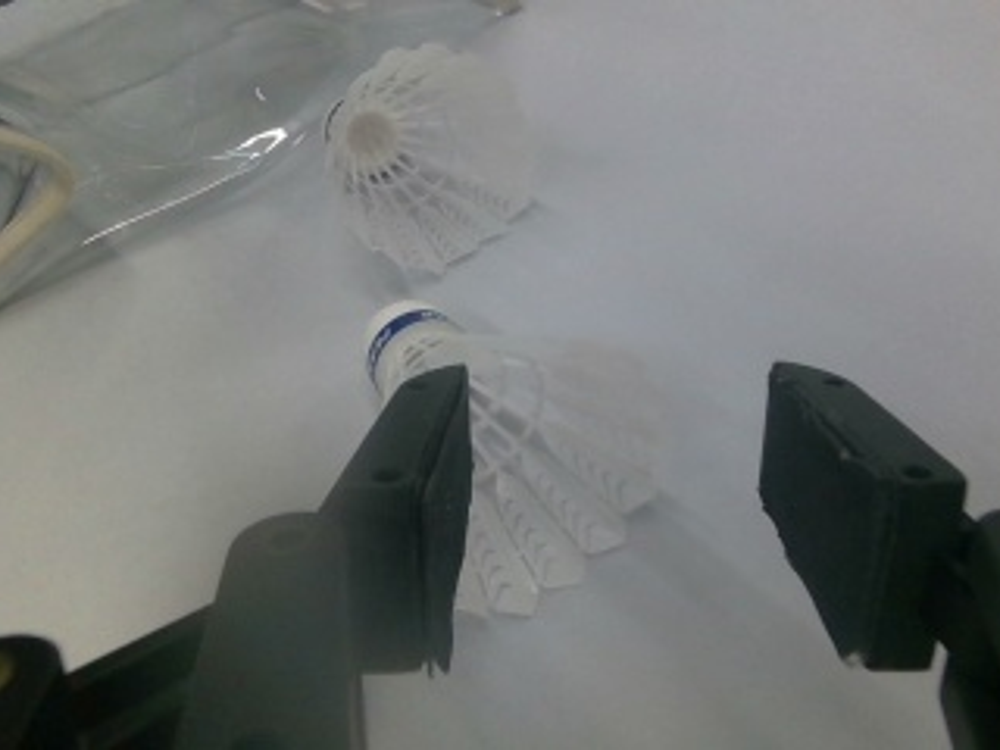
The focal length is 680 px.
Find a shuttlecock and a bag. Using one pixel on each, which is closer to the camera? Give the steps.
Shuttlecock: at (429, 154), depth ~ 21.0 cm
Bag: at (85, 126), depth ~ 30.1 cm
Compare the depths: 21.0 < 30.1
Closer to the camera: shuttlecock
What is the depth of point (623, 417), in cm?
16.8
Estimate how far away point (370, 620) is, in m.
0.072
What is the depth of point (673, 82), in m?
0.245
